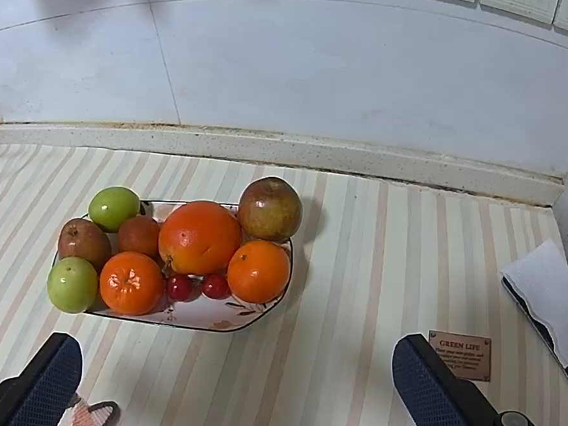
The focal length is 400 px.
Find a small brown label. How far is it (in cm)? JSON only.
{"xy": [463, 353], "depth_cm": 34.3}
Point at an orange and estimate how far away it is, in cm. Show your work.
Position in the image: (200, 237)
Edge pixels: (159, 238), (241, 238)
Apparent span = 241 - 159 = 82 px
Physical span ≈ 8.2 cm
Distance from the camera = focal length × physical span / apparent span = 400 × 8.2 / 82 = 40.0 cm
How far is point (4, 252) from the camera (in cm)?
49.7
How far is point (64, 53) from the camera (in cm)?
48.5
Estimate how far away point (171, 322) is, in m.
0.391
